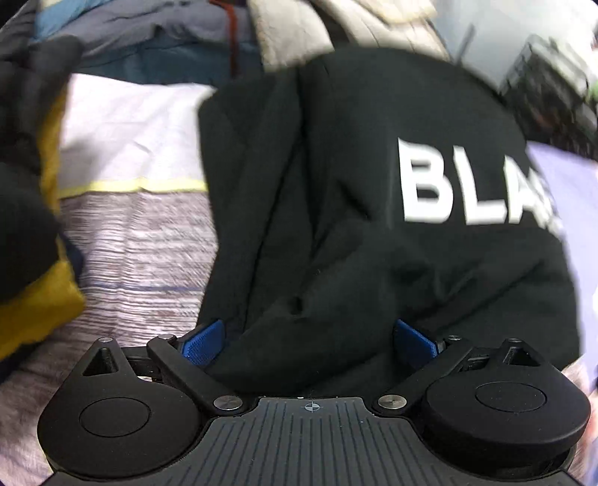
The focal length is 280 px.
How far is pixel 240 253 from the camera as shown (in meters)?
0.175

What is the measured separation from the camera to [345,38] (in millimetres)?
411

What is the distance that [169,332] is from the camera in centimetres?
17.5

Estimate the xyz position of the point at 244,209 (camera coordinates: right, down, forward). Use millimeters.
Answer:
(-43, -29, 183)

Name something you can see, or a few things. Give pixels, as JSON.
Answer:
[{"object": "black garment", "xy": [336, 232]}]

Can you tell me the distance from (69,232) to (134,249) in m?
0.083

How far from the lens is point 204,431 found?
0.049 meters

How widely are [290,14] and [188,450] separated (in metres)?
0.629

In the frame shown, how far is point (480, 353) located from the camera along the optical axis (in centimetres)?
8.5

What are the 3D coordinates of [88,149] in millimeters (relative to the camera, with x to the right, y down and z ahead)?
(-257, -121, 232)

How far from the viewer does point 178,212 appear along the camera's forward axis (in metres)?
0.219

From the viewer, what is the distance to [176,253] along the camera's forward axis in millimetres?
202

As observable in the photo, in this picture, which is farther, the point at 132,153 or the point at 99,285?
the point at 132,153

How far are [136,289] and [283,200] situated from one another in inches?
5.16

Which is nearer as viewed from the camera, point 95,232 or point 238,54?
point 95,232

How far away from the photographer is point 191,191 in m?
0.231

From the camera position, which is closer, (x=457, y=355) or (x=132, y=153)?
(x=457, y=355)

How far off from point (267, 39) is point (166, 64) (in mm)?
333
